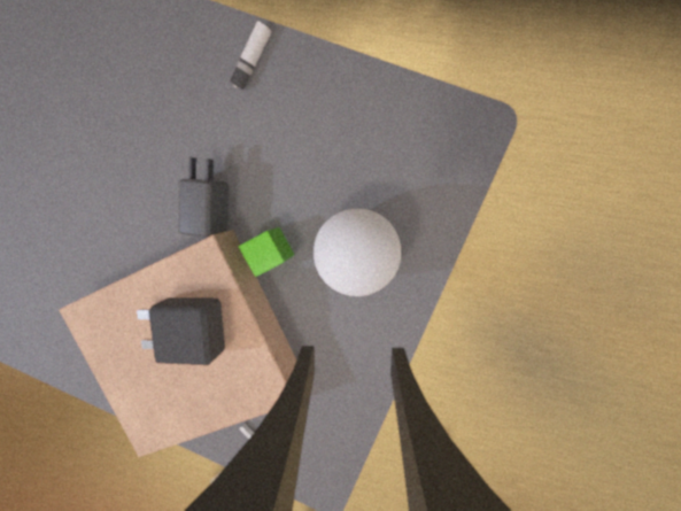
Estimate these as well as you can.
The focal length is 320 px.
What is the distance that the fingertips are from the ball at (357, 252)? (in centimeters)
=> Around 7.8 centimeters.
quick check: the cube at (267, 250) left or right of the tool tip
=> Left.
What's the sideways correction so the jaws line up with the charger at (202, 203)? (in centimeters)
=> 10.4 centimeters left.
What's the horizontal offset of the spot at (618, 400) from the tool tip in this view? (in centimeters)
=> 18.9 centimeters right.
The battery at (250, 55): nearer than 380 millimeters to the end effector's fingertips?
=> Yep.
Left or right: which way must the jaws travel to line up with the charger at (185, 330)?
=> Left.
